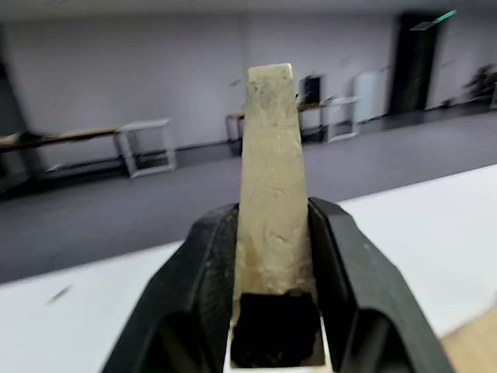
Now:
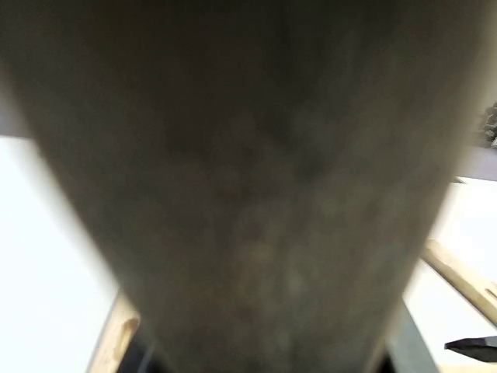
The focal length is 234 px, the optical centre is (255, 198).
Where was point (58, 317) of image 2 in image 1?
out of view
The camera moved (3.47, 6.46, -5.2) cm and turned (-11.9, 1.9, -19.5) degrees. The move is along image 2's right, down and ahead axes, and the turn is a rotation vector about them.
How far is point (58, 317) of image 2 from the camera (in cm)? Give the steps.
Same point in image 1: out of view, so can't triangulate
Estimated depth ≈ 19.6 cm
